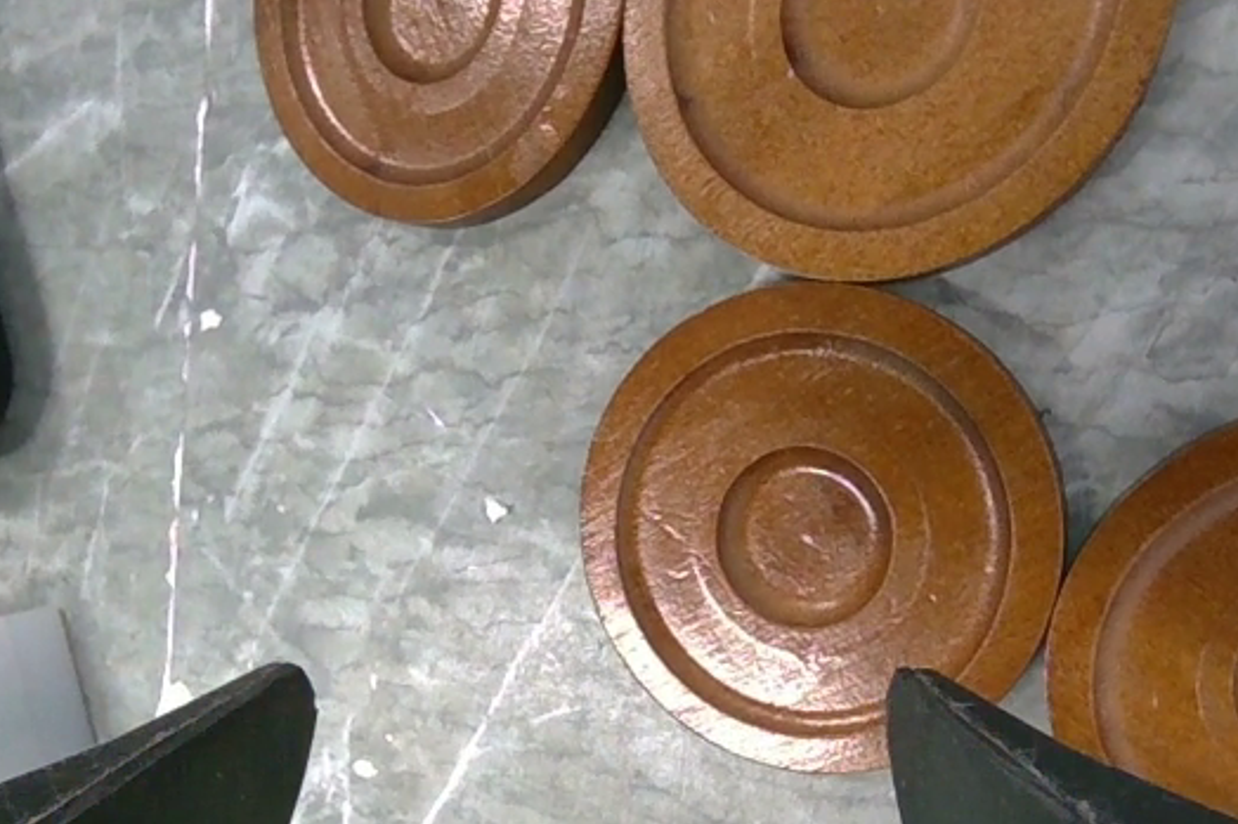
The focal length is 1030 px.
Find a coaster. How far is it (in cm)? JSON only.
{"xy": [823, 494], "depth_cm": 23.0}
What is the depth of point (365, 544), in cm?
29.5
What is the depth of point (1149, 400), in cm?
20.3
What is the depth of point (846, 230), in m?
0.212
